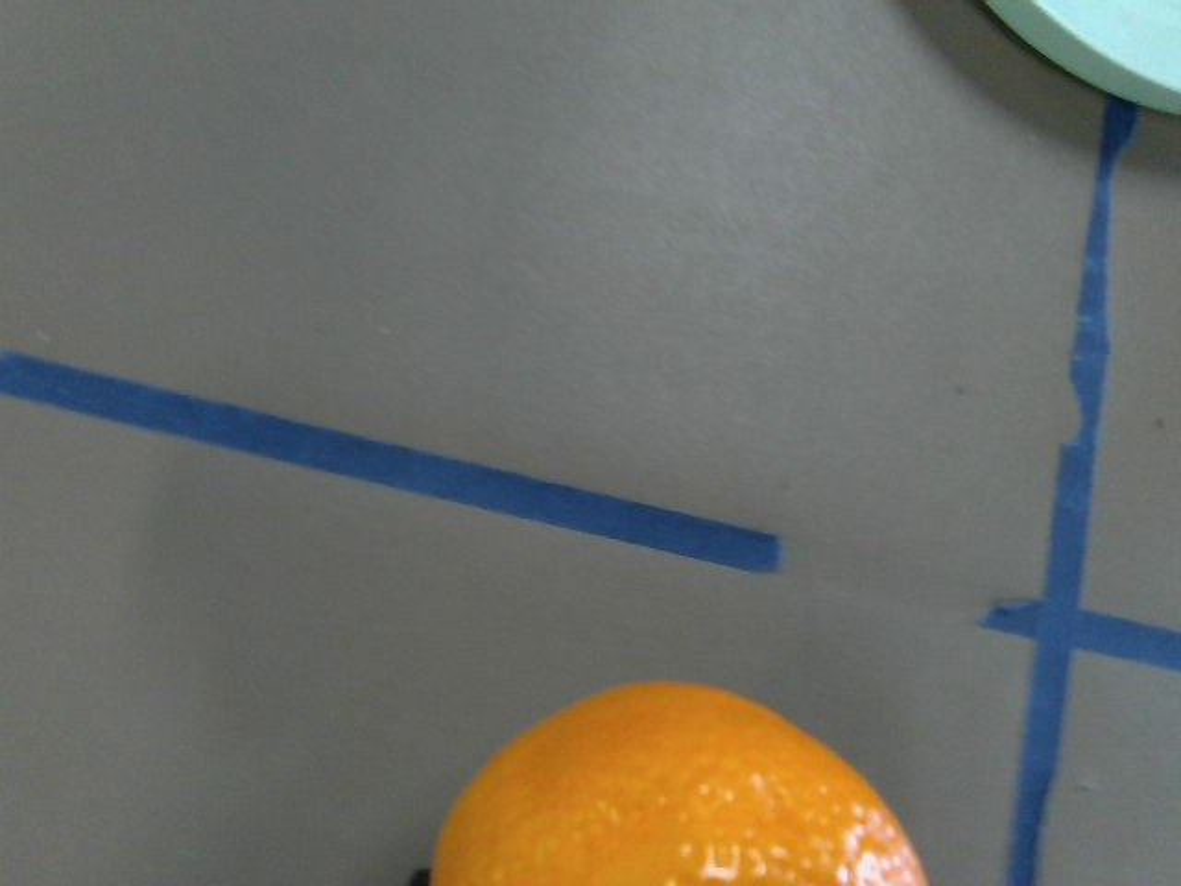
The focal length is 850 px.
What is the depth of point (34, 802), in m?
0.181
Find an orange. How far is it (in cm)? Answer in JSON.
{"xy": [654, 783], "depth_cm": 14.0}
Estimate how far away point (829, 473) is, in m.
0.210
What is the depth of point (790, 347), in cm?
21.3
